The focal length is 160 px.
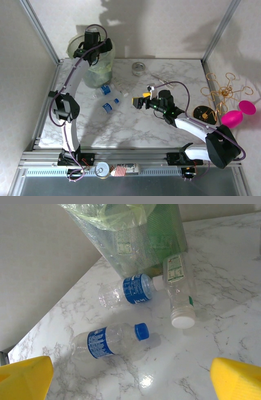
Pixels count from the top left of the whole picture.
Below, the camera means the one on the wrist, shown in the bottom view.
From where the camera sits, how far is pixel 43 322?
1.880 ft

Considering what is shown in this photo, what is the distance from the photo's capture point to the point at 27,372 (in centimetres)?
7.3

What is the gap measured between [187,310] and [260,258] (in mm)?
191

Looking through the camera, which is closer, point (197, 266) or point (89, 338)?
point (89, 338)

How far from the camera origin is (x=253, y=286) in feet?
0.906

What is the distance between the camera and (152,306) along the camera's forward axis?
1.190 ft

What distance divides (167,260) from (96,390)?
298 millimetres

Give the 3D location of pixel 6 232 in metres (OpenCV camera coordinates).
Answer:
(-0.412, -0.233, 0.526)

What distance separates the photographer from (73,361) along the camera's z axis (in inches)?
14.74

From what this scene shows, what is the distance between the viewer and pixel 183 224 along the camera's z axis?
52.8cm

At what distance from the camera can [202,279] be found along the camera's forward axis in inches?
13.50

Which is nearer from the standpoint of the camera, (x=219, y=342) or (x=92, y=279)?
(x=219, y=342)

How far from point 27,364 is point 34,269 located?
636 millimetres

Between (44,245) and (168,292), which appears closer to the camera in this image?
(168,292)

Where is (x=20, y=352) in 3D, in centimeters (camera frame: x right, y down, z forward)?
(-35.5, 15.9, 51.6)

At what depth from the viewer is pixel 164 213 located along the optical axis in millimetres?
314

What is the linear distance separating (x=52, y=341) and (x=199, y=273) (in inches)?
17.14

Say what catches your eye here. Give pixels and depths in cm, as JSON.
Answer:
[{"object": "blue cap", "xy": [141, 331], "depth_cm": 28.7}, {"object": "white cap", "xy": [158, 283], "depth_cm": 34.1}]
